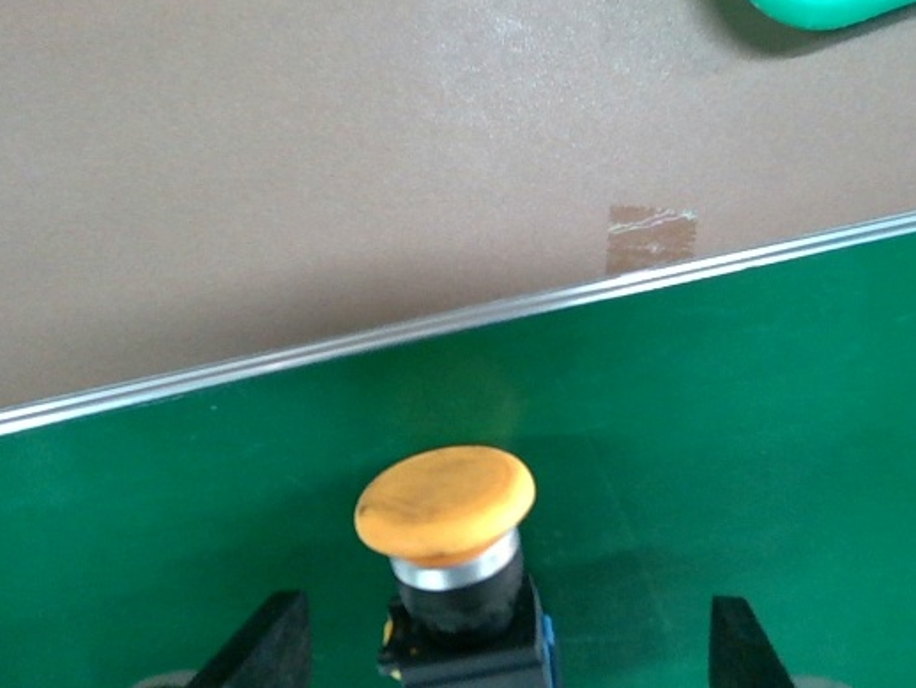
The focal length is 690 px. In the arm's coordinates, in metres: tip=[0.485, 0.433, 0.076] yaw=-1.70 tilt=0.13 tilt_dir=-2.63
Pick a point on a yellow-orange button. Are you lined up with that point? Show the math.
Yellow-orange button: at (455, 602)
Spot straight below the gripper: (516, 614)
Error right in the image ≈ -0.013 m
Error up in the image ≈ 0.016 m
Image right, in the arm's axes = (cos(yaw), sin(yaw)) = (cos(-1.70), sin(-1.70)) = (-0.129, -0.992)
Image up, in the arm's axes = (-sin(yaw), cos(yaw)) = (0.992, -0.129)
Move = error right · image right + error up · image up = -0.013 · (-0.129, -0.992) + 0.016 · (0.992, -0.129) = (0.018, 0.011) m
Goal = tip + move = (0.485, 0.433) + (0.018, 0.011) = (0.503, 0.444) m
Length of the move = √(0.018² + 0.011²) = 0.021 m
Lined up (within 0.02 m)? 0.021 ≥ 0.02, so no
